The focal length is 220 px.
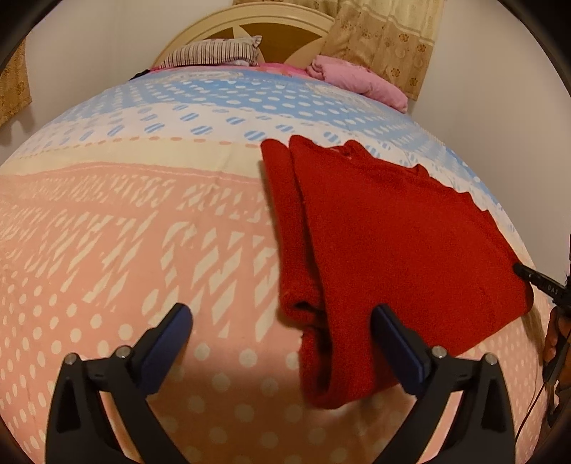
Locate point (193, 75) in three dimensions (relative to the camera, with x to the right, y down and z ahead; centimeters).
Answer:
(-33.9, -66.5, 62.4)

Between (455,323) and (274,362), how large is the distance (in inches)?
4.96

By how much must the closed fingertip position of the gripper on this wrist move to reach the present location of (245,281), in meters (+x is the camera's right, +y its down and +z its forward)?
(-0.020, -0.012, -0.001)

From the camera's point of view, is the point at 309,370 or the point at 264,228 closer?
the point at 309,370

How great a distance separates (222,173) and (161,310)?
0.456 ft

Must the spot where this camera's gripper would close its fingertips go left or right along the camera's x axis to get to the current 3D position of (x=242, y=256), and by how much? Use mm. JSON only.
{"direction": "left", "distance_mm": 24}

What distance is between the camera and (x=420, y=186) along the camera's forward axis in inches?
9.74

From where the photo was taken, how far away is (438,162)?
0.417 meters

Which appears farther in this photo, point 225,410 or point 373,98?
point 373,98

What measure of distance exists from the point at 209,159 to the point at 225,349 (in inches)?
7.30

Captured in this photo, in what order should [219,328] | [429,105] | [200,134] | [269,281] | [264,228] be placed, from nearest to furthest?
[219,328]
[269,281]
[264,228]
[200,134]
[429,105]

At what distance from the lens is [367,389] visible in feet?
0.266

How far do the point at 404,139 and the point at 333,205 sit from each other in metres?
0.496

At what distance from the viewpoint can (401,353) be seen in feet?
0.235

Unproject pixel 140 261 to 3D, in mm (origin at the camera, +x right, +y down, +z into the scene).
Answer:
(-92, 11, 124)

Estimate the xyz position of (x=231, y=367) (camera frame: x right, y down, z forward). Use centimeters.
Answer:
(-2.4, 6.2, 9.5)

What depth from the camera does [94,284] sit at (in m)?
0.105

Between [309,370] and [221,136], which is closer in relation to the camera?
[309,370]

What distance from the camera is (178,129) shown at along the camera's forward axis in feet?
0.813

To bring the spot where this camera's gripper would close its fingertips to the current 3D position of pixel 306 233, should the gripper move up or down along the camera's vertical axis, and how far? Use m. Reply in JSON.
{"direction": "up", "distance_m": 0.041}

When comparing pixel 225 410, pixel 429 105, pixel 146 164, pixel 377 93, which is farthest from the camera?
pixel 429 105

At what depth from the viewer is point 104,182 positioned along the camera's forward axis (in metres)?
0.163

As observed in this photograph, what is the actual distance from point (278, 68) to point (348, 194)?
50.46 inches

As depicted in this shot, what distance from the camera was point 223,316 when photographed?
0.112 metres

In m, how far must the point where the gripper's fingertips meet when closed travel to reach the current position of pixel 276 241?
0.044

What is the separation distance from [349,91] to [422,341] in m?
1.157

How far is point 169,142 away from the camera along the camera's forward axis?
22.2cm
